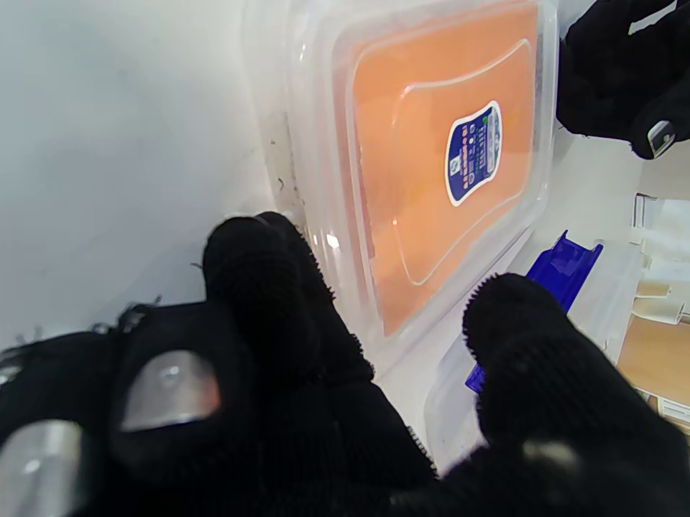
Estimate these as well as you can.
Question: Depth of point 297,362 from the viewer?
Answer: 7.1 cm.

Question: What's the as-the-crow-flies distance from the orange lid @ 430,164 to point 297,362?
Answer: 11.6 cm.

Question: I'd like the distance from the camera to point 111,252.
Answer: 8.8 cm.

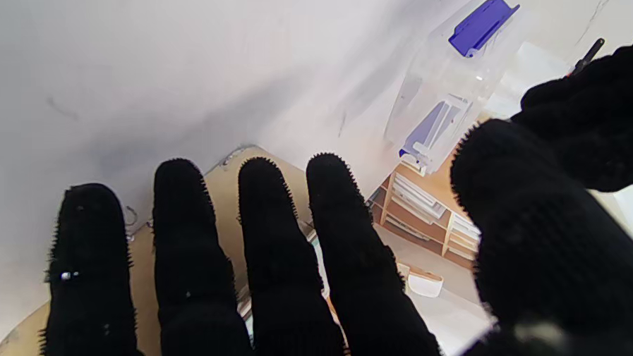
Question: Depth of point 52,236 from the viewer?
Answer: 12.9 cm.

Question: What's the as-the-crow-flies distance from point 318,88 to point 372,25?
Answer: 5.8 cm.

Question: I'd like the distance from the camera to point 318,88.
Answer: 22.7 cm.

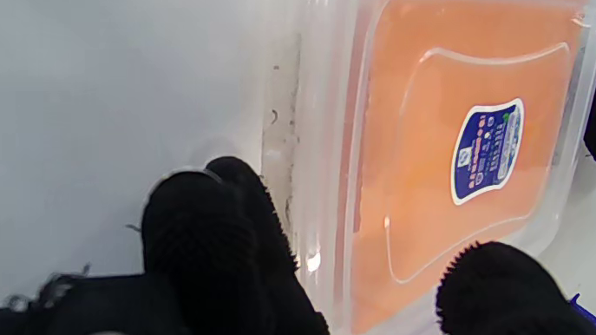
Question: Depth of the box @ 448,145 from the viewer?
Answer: 19.0 cm.

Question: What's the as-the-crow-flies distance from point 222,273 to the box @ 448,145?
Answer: 13.9 cm.

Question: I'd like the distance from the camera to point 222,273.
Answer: 7.1 cm.

